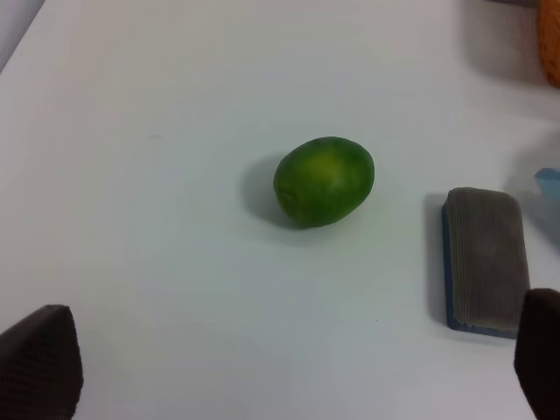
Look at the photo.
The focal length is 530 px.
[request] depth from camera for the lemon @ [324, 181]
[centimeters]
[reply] 28.1
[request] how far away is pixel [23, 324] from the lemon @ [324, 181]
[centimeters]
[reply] 19.4
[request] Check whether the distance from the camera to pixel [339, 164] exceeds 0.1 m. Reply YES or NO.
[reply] YES
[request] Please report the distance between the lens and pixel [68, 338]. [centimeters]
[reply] 11.6
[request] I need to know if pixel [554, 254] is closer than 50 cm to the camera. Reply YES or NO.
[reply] YES
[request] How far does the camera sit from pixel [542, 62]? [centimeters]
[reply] 38.5
